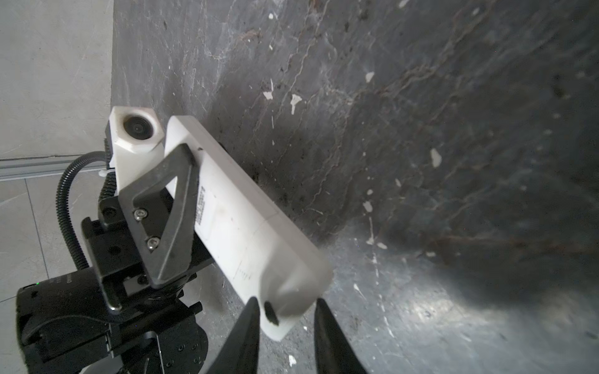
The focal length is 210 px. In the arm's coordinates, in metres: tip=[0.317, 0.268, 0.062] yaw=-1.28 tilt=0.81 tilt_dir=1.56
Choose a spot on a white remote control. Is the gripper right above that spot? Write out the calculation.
White remote control: at (246, 227)
Going straight down, the gripper lands at: (284, 307)
Error right in the image ~ -0.020 m
Error up in the image ~ 0.032 m
Image right, in the arm's axes = (cos(yaw), sin(yaw)) = (cos(-1.28), sin(-1.28)) = (0.287, -0.958)
Image up, in the arm's axes = (-sin(yaw), cos(yaw)) = (0.958, 0.287)
Move = error right * image right + error up * image up = -0.020 * (0.287, -0.958) + 0.032 * (0.958, 0.287) = (0.025, 0.028) m
New position = tip + move = (0.317, 0.268) + (0.025, 0.028) = (0.342, 0.296) m
Distance to move = sqrt(0.025**2 + 0.028**2) = 0.038 m
Lined up (within 0.02 m)? 0.038 >= 0.02, so no
